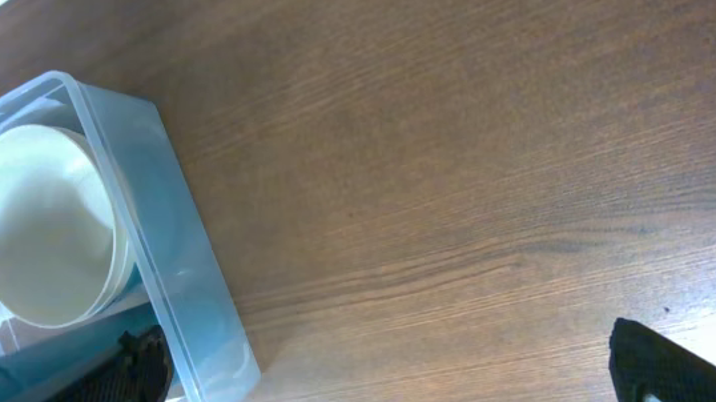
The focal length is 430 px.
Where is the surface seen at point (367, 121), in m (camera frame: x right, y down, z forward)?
(0.009, -0.067, 0.364)

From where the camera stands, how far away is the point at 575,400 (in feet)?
1.089

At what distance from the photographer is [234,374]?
1.261 ft

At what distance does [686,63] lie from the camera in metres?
0.286

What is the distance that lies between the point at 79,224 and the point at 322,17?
1.028ft

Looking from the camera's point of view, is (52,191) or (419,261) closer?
(419,261)

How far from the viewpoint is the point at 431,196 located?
0.353 meters

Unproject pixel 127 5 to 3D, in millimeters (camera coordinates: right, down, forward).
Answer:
(-229, -194, 431)

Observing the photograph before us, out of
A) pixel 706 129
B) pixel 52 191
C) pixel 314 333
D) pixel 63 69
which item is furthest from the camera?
pixel 63 69

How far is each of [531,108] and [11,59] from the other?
21.56 inches

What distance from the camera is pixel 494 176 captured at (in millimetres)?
335

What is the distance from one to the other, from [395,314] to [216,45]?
294 mm

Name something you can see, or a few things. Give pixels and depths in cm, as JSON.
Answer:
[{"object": "bowl", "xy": [37, 224], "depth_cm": 43.0}, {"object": "container", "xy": [184, 272], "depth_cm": 37.1}]

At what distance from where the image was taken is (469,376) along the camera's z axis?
35.7 cm

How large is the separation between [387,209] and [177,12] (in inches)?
10.88

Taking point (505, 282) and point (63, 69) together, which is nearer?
point (505, 282)

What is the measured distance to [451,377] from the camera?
36.2 centimetres

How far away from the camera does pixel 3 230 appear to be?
1.342ft
